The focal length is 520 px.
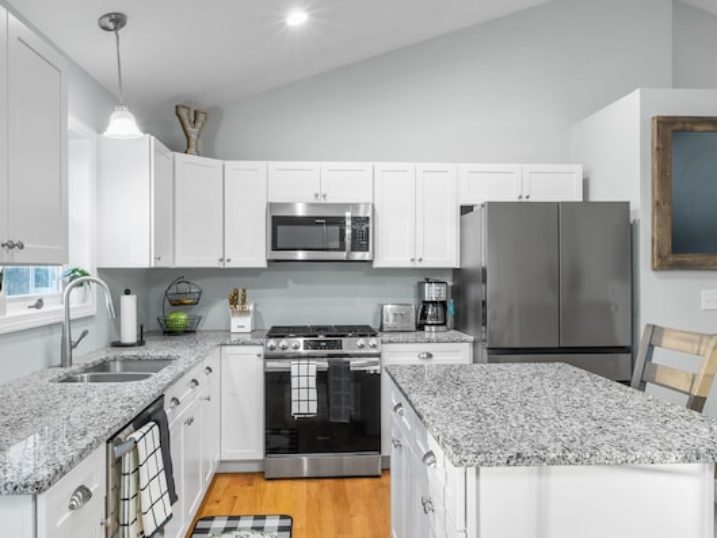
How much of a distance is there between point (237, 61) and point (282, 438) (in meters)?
2.42

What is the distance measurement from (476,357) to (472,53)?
2.35 m

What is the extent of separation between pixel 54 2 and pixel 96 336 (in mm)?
1718

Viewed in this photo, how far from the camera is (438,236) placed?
3.76m

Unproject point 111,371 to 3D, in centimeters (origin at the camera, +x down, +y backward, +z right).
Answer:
(53, -263, -127)

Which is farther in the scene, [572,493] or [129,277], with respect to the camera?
[129,277]

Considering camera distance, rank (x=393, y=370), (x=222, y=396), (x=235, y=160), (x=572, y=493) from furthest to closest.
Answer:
(x=235, y=160)
(x=222, y=396)
(x=393, y=370)
(x=572, y=493)

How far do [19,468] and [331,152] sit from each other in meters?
3.22

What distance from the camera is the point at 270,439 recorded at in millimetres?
3317

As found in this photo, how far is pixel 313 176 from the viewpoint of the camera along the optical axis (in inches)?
145

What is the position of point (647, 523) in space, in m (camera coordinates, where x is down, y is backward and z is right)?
(0.62, -1.31, 0.70)

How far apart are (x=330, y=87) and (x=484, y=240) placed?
68.3 inches

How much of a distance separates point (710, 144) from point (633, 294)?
3.45ft

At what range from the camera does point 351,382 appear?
10.9ft

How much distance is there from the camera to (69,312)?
2453mm

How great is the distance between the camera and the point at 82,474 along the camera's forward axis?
1314 mm

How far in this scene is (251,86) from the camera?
380 cm

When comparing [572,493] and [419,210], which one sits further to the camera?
[419,210]

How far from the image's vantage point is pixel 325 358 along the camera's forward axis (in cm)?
332

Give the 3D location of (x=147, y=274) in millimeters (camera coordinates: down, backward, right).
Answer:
(40, -3860, -1587)

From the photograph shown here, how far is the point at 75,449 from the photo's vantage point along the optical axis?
1.28 m

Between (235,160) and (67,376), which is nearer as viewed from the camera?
(67,376)

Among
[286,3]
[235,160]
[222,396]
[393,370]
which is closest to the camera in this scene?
[393,370]
